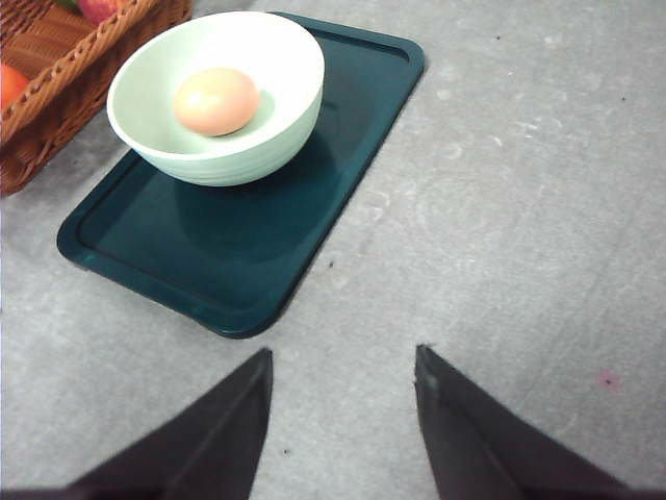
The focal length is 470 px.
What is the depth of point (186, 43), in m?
0.321
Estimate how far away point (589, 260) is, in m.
0.271
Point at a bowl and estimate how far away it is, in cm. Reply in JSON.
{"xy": [264, 46], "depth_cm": 32.5}
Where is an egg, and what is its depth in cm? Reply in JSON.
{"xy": [215, 101], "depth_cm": 30.8}
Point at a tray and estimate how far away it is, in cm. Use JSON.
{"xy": [221, 254], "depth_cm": 29.2}
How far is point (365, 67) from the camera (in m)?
0.370
